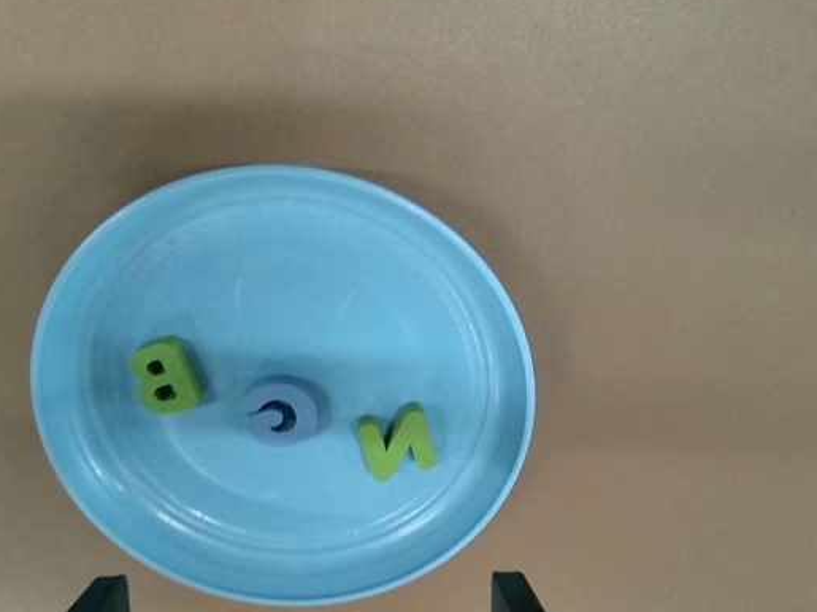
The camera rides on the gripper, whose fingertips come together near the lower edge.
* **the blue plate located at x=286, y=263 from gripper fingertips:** 123 millimetres.
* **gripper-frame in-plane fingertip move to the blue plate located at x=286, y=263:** 13 millimetres left / 88 millimetres up.
